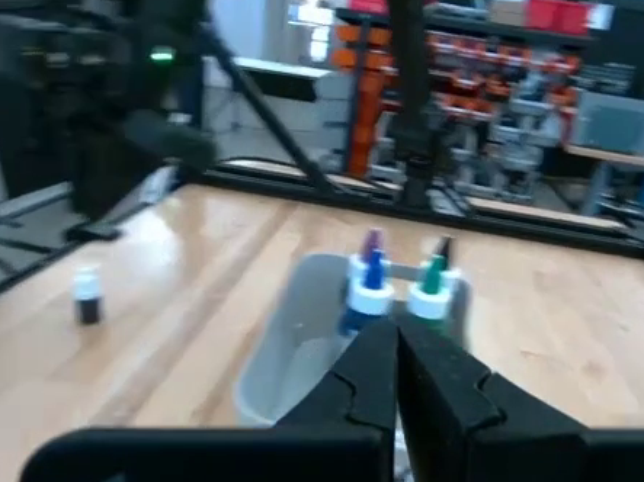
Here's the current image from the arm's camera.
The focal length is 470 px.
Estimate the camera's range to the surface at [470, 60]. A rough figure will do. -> 210 cm
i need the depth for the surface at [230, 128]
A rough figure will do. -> 505 cm
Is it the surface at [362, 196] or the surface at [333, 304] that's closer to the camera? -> the surface at [333, 304]
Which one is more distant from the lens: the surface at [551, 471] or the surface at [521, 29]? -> the surface at [521, 29]
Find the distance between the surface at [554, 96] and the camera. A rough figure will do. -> 204 cm
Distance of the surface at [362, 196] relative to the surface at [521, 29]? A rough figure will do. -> 168 cm
